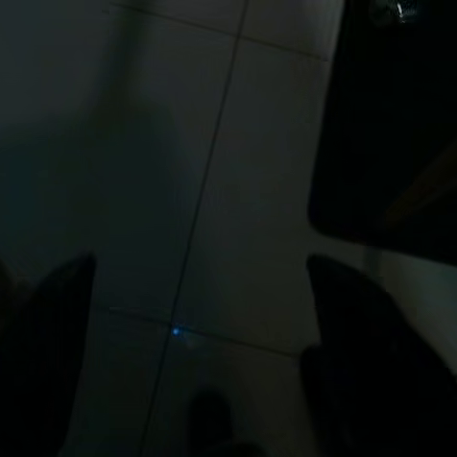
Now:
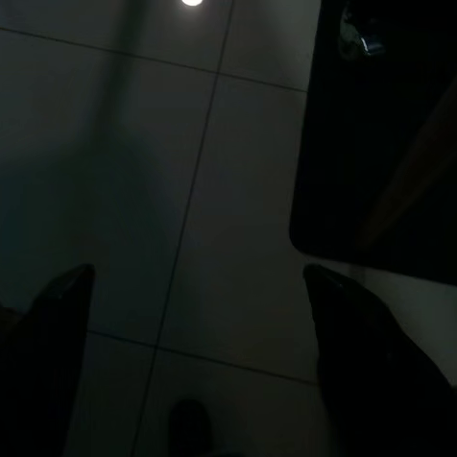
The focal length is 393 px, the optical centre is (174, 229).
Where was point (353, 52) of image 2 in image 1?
[386, 18]
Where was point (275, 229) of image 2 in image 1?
[293, 207]
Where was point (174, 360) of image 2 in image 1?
[187, 338]
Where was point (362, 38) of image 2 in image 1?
[398, 3]
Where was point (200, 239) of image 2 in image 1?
[216, 215]
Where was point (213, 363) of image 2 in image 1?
[227, 342]
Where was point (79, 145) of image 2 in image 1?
[90, 111]
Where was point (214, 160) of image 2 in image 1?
[233, 132]
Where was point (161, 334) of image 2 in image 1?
[175, 312]
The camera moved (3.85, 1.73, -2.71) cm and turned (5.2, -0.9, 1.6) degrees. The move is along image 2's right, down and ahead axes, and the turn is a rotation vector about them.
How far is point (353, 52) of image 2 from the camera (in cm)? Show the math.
In image 1: (386, 18)
Lens distortion: small
Corrected for the turn = (386, 18) rotated by (-5.2, 0.9, -1.6) degrees = (379, 55)
Disparity in x = 379 - 353 = 26 px
Pixels from centre = 379 - 174 = 205 px
Depth = (focal length * move right - pixels from centre * move ahead) / disparity = (393 * 3.85 - 205 * (-2.71)) / 26 = (1513.05 - (-555.55)) / 26 = 2068.6 / 26 = 79.6 cm
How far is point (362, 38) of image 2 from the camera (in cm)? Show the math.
In image 1: (398, 3)
Lens distortion: small
Corrected for the turn = (398, 3) rotated by (-5.2, 0.9, -1.6) degrees = (390, 41)
Disparity in x = 390 - 362 = 28 px
Pixels from centre = 390 - 174 = 216 px
Depth = (focal length * move right - pixels from centre * move ahead) / disparity = (393 * 3.85 - 216 * (-2.71)) / 28 = (1513.05 - (-585.36)) / 28 = 2098.41 / 28 = 74.9 cm
